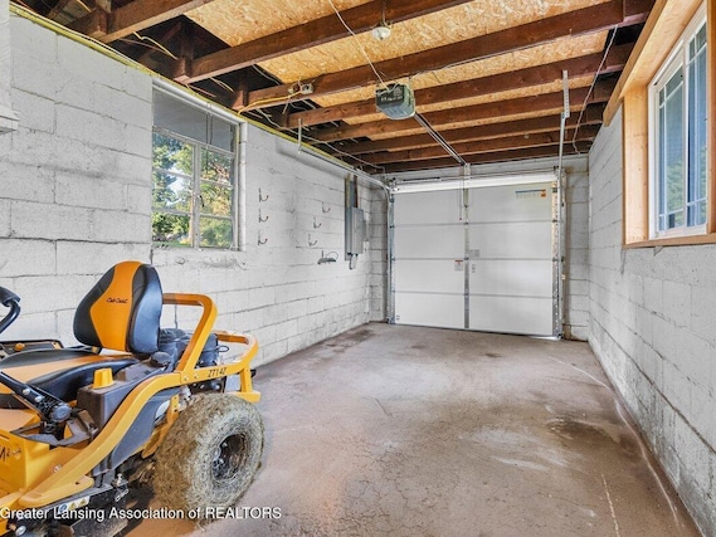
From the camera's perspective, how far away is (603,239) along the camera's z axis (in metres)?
4.06

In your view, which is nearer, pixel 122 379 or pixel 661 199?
pixel 122 379

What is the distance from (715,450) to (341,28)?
2948 millimetres

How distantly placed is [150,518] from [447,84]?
372 centimetres

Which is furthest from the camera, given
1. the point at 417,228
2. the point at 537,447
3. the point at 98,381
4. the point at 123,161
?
the point at 417,228

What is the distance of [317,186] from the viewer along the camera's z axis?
5.15 meters

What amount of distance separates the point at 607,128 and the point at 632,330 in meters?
2.12

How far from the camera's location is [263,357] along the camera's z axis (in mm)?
4133

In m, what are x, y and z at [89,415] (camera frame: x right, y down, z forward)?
(-0.99, 0.55, 1.41)

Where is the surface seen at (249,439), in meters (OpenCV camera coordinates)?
(-0.54, 0.85, 1.88)

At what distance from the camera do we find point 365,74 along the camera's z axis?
122 inches

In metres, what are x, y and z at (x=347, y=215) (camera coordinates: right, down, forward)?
(-0.16, -0.82, 5.85)

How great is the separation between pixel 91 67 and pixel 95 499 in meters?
2.65

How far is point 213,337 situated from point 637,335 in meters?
2.89

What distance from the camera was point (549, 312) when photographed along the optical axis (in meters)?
5.49

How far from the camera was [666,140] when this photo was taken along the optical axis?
2565 mm

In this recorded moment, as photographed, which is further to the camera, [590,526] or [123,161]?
[123,161]

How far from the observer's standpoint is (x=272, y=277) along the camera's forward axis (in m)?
4.31

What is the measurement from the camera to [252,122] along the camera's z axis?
3.94 metres

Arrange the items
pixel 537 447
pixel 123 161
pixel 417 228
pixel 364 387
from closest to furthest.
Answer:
pixel 537 447
pixel 123 161
pixel 364 387
pixel 417 228

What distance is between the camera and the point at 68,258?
2453 millimetres

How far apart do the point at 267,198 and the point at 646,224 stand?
349 cm

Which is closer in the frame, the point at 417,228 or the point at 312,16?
the point at 312,16
